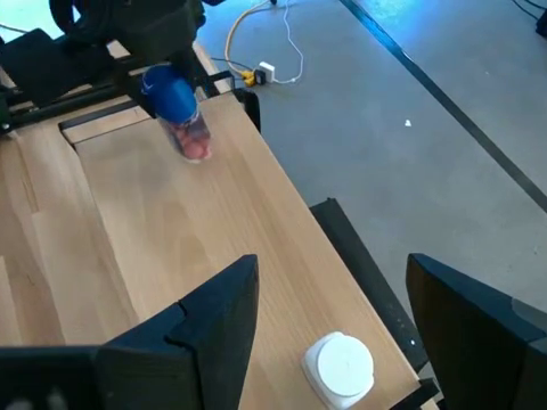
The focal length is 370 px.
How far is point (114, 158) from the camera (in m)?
0.414
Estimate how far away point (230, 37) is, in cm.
203.6
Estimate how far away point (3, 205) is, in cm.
52.9
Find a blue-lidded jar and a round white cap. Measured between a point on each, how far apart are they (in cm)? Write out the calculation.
Blue-lidded jar: at (165, 87), depth ≈ 33.1 cm
Round white cap: at (345, 366), depth ≈ 24.7 cm
Offset in the image plane ≈ 26.4 cm
Depth offset = 33.1 - 24.7 = 8.4 cm
Straight-line distance = √(offset in the image plane² + depth offset²) = √(26.4² + 8.4²) = 27.7 cm
